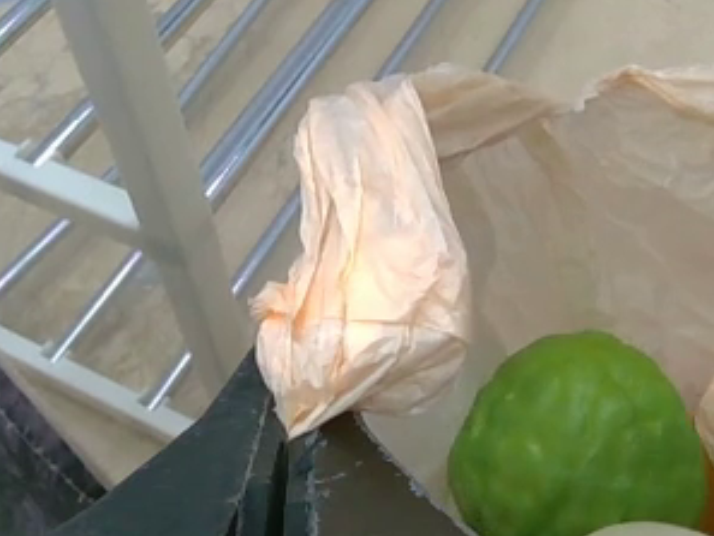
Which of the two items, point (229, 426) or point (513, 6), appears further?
point (513, 6)

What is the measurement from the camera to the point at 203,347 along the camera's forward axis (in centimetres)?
32.0

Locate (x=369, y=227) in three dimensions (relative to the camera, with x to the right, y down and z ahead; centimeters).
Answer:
(0.1, -0.5, 11.7)

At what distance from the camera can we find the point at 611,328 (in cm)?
31.3

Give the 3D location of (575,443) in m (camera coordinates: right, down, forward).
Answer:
(0.061, 0.048, 0.263)

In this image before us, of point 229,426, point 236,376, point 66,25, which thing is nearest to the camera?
point 229,426

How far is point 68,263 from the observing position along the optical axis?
51.2 cm

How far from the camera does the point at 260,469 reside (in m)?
0.095

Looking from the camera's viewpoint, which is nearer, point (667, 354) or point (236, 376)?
point (236, 376)

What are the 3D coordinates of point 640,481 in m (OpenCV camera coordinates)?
(0.078, 0.059, 0.262)

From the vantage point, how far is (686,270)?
308mm

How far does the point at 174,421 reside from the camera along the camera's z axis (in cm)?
41.7

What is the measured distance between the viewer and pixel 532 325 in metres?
0.300

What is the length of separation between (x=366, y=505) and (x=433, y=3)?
557 millimetres

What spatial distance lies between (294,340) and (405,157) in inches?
1.10

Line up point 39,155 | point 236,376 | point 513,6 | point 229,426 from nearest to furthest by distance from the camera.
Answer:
point 229,426, point 236,376, point 39,155, point 513,6

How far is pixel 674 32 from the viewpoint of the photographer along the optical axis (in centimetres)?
58.8

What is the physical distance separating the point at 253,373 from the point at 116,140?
13.3 cm

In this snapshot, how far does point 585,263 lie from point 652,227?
0.080 ft

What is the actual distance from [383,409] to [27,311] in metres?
0.420

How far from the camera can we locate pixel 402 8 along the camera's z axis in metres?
0.619

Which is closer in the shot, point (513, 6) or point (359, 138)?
point (359, 138)

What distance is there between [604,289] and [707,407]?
50mm
